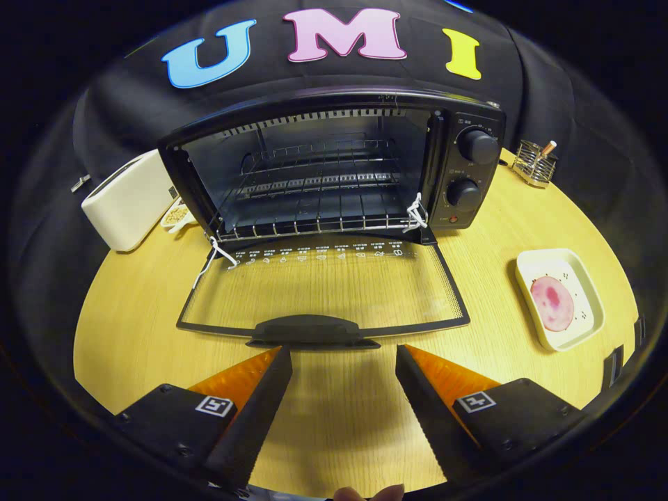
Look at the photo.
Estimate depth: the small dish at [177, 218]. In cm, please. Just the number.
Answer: 34.6
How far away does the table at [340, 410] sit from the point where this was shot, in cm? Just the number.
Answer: 14.9
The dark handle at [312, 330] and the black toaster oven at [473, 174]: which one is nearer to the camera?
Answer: dark handle
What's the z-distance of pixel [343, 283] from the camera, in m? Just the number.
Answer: 0.235
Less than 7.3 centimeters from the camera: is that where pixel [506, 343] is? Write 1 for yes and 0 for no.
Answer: 0
